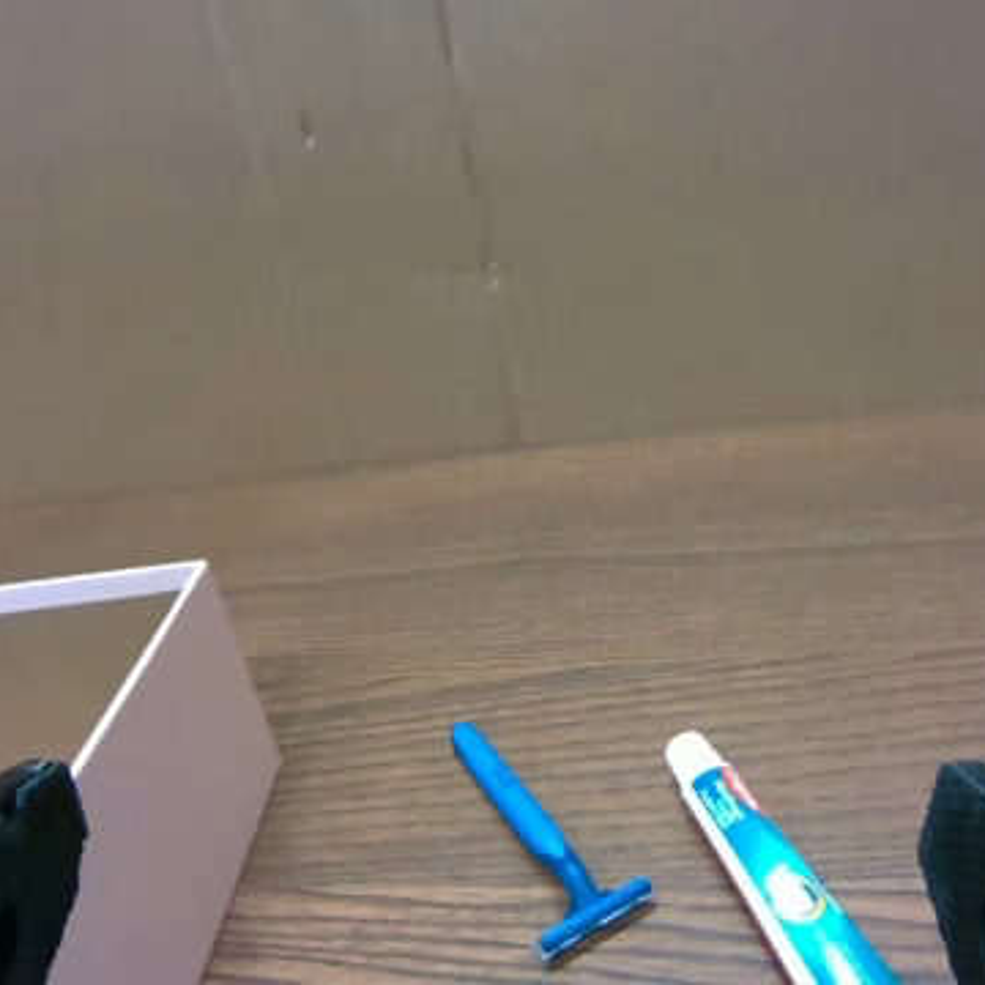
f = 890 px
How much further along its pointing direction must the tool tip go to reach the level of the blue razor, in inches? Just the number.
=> 5.1
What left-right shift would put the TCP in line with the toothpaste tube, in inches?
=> right by 3.6
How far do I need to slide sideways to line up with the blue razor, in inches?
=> right by 1.3
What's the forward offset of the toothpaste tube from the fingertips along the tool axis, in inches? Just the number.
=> 4.1
